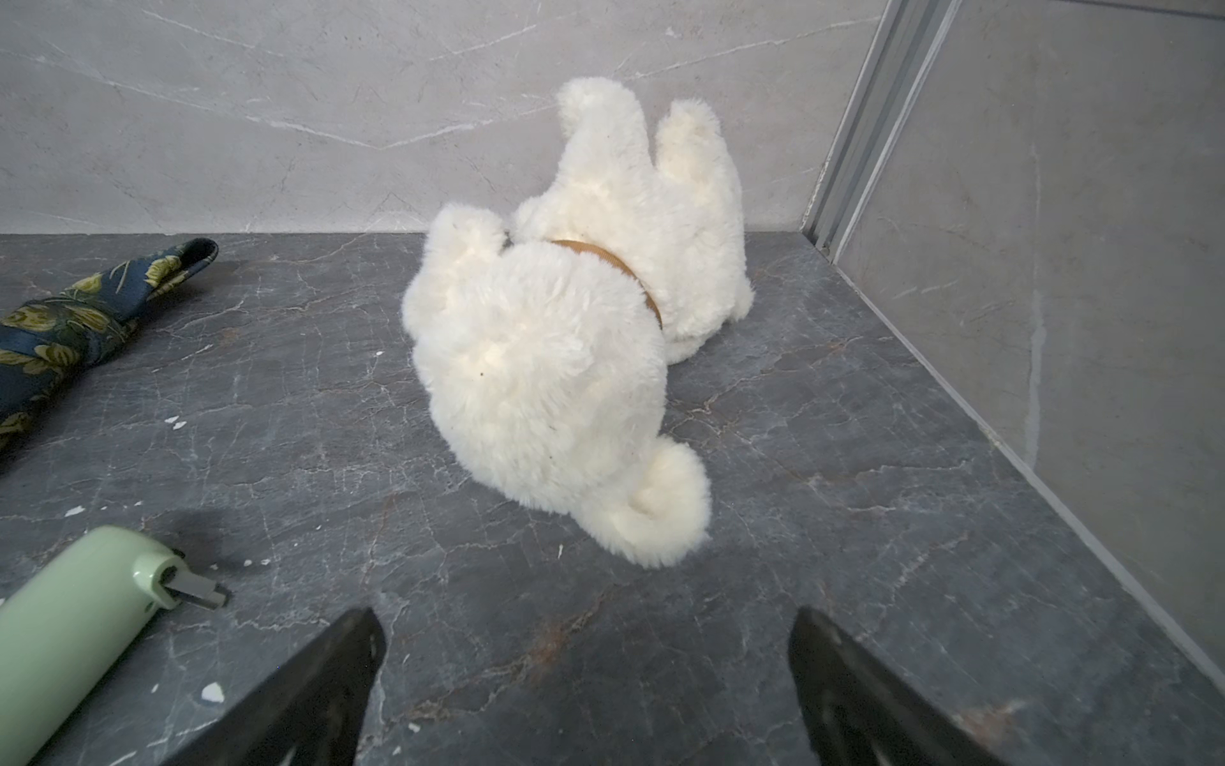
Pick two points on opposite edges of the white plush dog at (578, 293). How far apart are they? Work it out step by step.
Actual size: about 21.4 cm
Opposite edges: (536, 507), (620, 84)
Apparent size = sqrt((620 - 536)^2 + (507 - 84)^2) = 431 px
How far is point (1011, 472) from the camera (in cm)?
23.4
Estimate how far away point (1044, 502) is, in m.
0.222
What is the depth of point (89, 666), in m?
0.144
